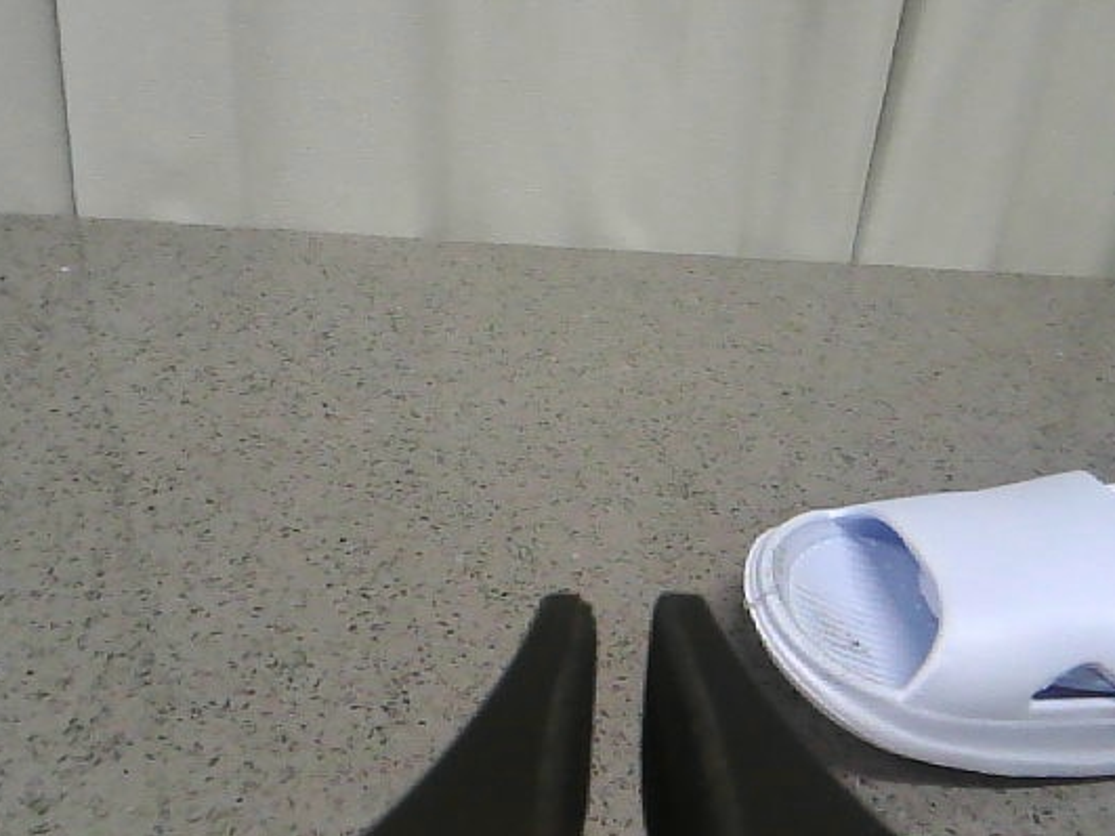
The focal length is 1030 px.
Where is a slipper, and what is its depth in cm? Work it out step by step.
Position in the image: (1071, 624)
Edges: (1018, 484), (1060, 774)
Span in the image = √((1060 − 1018)² + (774 − 484)²) = 293 px
Actual span ≈ 8.9 cm
Depth = focal length × actual span / span in the image = 1030 × 8.9 / 293 = 31.3 cm
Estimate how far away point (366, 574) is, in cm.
34.5
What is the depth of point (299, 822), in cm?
26.6
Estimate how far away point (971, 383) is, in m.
0.525
